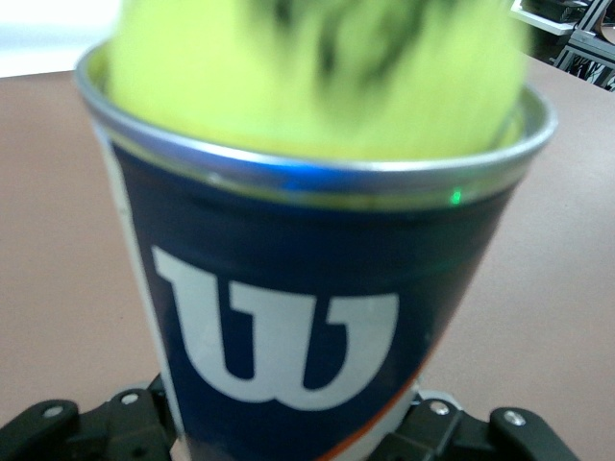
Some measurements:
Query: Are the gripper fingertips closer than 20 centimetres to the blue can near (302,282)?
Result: yes
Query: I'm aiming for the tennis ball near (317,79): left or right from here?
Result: right
